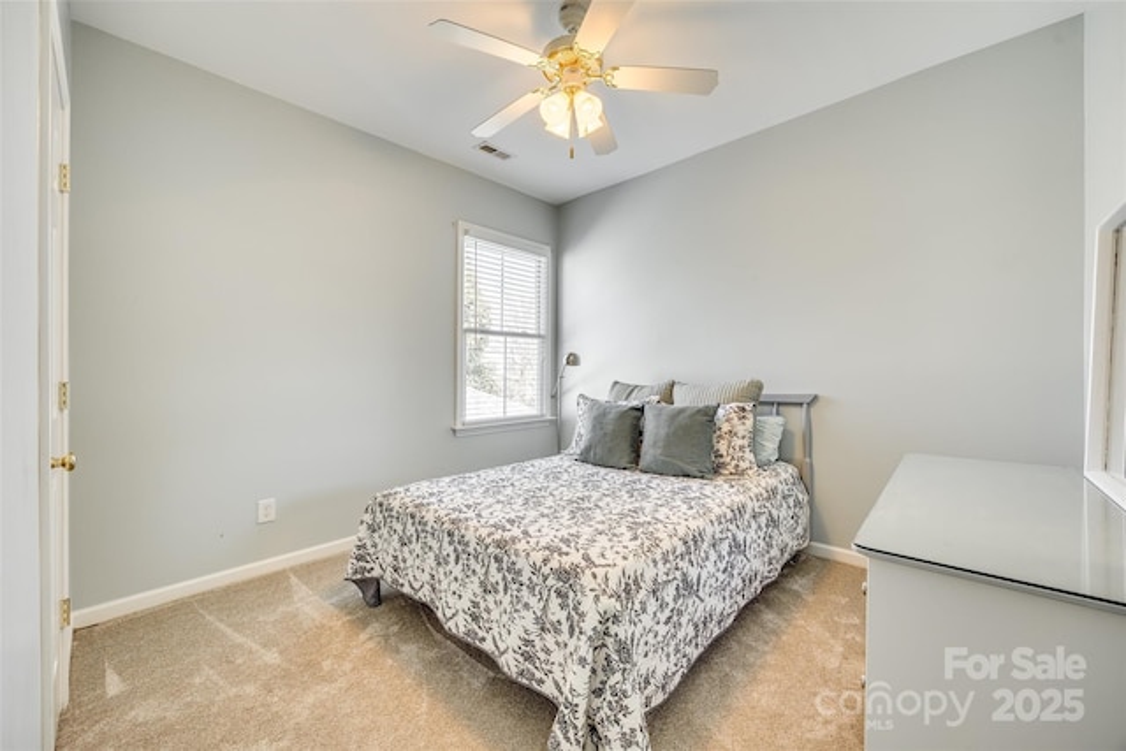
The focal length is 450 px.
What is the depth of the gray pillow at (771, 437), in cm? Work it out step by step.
Opposite edges: (770, 415), (767, 465)
Physical size ≈ 30.2 cm
Size in the image = √((770 - 767)² + (465 - 415)²) = 50 px
Depth = focal length · physical size / size in the image = 450 · 30.2 / 50 = 271.8 cm
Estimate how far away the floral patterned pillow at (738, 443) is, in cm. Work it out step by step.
Opposite edges: (732, 402), (736, 476)
Physical size ≈ 40.8 cm
Size in the image = √((736 - 732)² + (476 - 402)²) = 74 px
Depth = focal length · physical size / size in the image = 450 · 40.8 / 74 = 248.1 cm
